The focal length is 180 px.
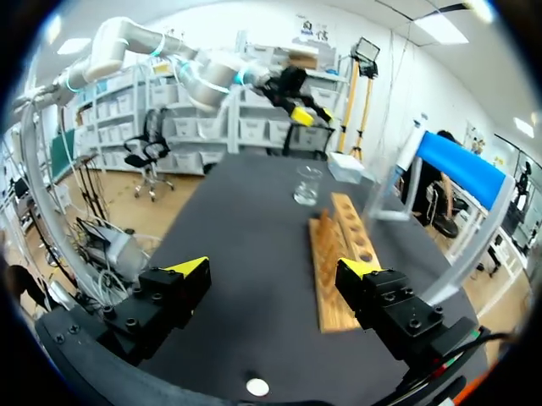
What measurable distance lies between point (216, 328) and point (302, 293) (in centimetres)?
13.9

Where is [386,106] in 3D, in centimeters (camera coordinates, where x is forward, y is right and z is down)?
(195.8, 162.1, -133.1)

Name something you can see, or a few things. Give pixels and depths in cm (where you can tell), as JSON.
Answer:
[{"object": "stopper", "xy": [257, 386]}, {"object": "rack", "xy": [329, 294], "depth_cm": 23.0}]

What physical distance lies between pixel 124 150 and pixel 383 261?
3120mm

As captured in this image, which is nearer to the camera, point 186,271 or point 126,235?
point 186,271

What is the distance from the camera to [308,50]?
1.38 meters

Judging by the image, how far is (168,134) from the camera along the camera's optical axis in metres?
1.82

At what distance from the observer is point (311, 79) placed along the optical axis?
6.023 feet

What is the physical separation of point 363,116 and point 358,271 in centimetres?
213.5

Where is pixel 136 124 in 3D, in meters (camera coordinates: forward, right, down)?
(1.694, -1.825, -0.973)

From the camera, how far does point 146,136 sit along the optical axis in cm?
162.9

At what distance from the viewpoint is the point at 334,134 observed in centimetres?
196.5

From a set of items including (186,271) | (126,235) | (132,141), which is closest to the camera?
(186,271)

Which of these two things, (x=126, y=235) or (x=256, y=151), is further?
(x=256, y=151)

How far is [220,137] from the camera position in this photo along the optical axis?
71.48 inches

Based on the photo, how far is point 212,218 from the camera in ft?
1.24

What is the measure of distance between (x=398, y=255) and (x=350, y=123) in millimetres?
2272

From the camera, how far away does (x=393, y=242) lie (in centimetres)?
35.3
